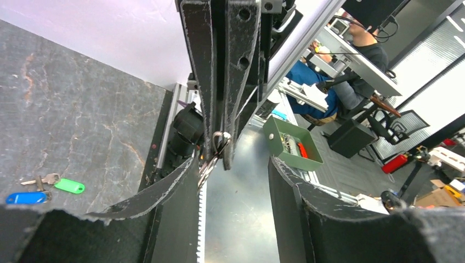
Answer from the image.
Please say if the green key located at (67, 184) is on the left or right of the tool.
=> left
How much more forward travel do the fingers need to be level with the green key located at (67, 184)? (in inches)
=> 4.6 in
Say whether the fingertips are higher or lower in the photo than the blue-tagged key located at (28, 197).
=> higher
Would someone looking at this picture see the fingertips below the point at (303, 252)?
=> no
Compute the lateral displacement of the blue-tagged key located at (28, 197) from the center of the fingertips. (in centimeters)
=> left 33.5 cm
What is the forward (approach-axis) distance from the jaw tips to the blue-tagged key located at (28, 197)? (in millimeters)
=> 81 mm
